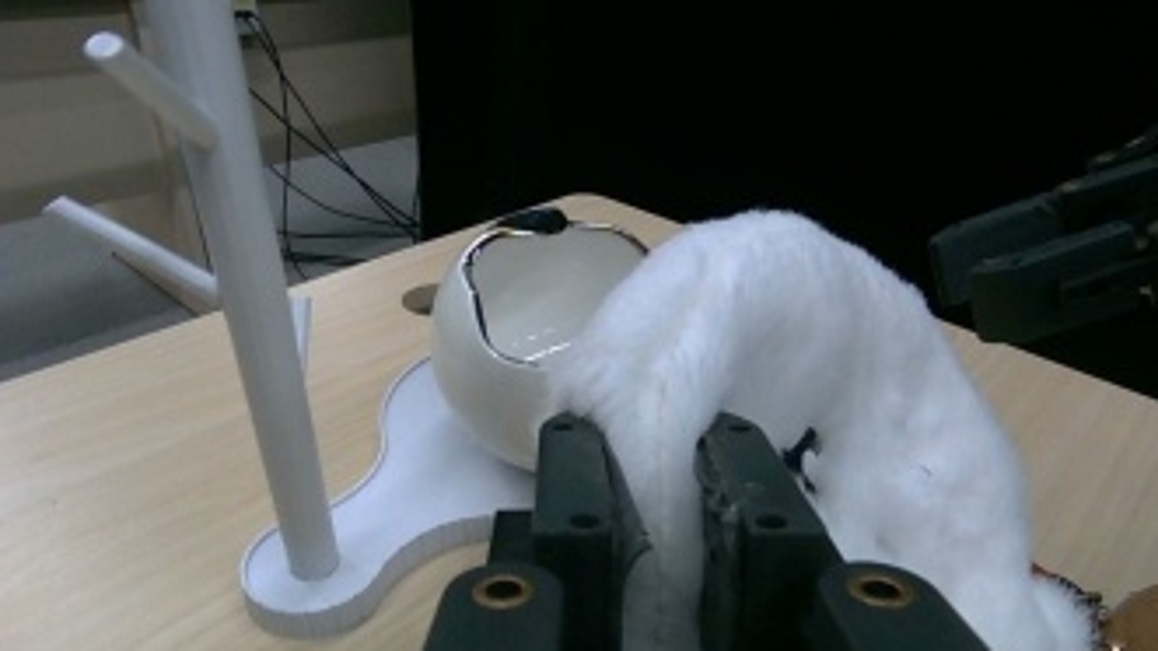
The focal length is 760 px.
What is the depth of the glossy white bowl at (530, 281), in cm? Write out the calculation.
Actual size ≈ 10.3 cm
Edges: (462, 422), (568, 220)
Apparent size = √((568 − 462)² + (422 − 220)²) = 228 px
Distance from the camera = focal length × actual size ÷ apparent size = 760 × 10.3 ÷ 228 = 34.3 cm
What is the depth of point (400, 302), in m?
0.527
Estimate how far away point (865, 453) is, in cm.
17.3
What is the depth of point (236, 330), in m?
0.239
